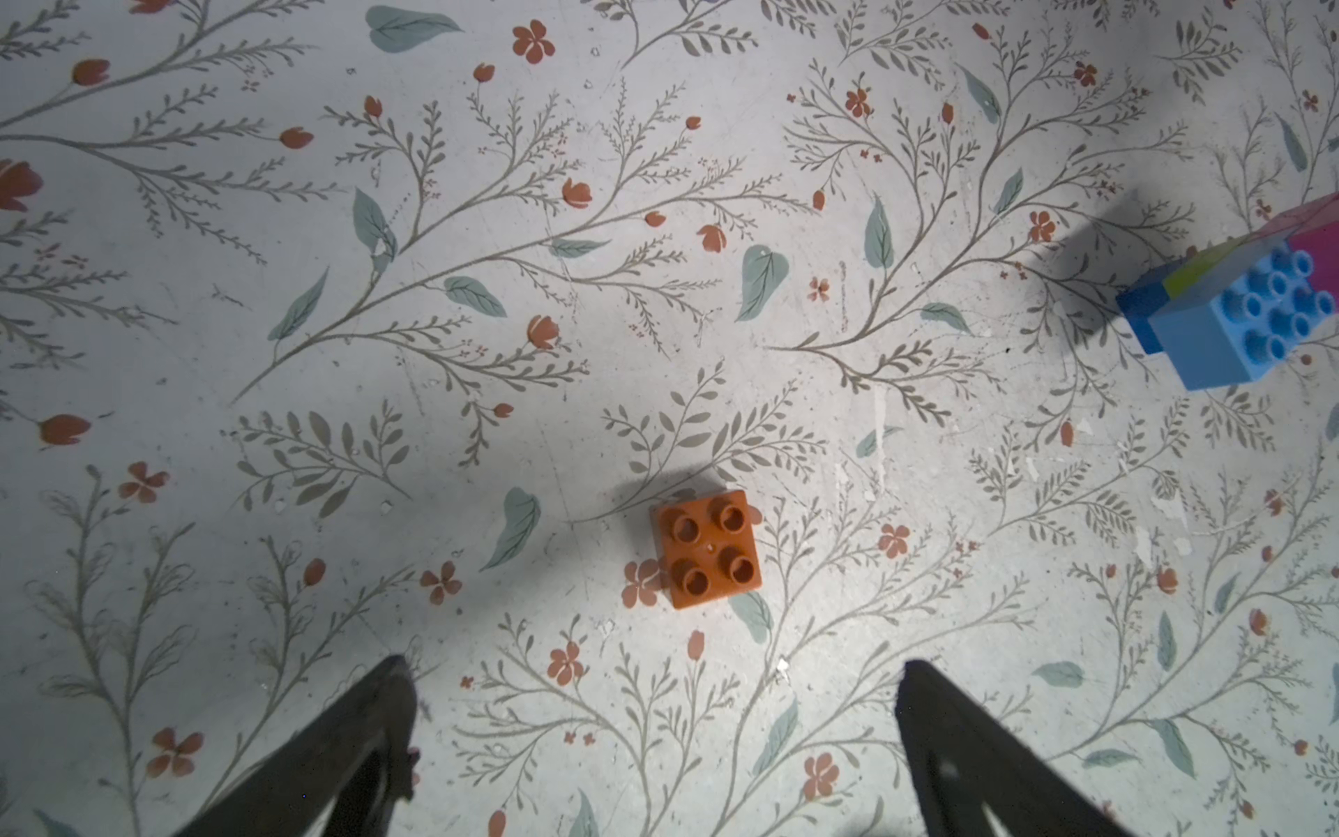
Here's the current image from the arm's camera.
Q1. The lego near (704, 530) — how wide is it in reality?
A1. About 0.031 m

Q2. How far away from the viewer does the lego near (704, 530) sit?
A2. About 0.157 m

